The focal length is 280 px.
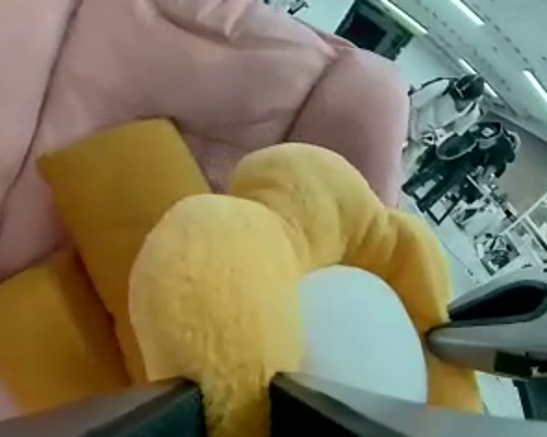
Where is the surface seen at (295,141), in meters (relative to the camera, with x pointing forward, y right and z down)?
(0.419, 0.034, -0.116)

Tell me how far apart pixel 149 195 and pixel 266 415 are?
249 millimetres

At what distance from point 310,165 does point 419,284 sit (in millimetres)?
120

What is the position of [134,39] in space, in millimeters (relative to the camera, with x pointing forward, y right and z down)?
(305, -172, -237)

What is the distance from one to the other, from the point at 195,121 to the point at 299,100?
159mm

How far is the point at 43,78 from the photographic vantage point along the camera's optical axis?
27.2 centimetres

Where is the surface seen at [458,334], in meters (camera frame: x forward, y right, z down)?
(0.163, 0.125, 0.074)

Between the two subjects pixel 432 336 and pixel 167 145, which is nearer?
pixel 432 336

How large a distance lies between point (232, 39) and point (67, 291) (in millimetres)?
377

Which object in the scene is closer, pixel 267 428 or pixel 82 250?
pixel 267 428

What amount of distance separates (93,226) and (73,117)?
0.175 m

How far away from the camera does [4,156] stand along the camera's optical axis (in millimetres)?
250

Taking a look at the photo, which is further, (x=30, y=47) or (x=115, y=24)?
(x=115, y=24)

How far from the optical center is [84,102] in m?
0.313

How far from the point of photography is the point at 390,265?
204mm

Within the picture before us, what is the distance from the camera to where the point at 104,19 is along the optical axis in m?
0.285

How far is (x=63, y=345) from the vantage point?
0.715ft

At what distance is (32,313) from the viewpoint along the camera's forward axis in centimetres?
22.3

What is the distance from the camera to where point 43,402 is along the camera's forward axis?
0.189m

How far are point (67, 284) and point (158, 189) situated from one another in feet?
0.492

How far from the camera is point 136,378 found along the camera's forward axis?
0.216m

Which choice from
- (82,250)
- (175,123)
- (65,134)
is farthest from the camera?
(175,123)

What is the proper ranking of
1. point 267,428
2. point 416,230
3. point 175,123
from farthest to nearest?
point 175,123
point 416,230
point 267,428
